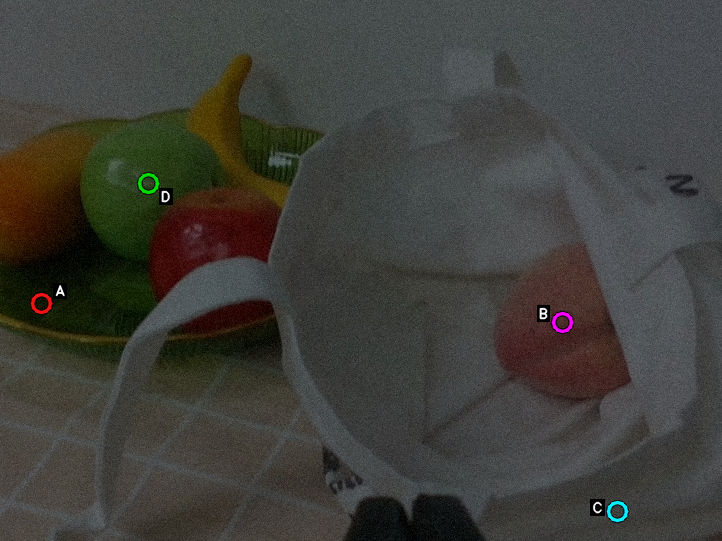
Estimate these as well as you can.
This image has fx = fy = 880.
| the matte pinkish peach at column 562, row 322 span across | 56 millimeters. |
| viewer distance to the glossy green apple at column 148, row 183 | 480 millimeters. |
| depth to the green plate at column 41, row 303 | 493 millimeters. |
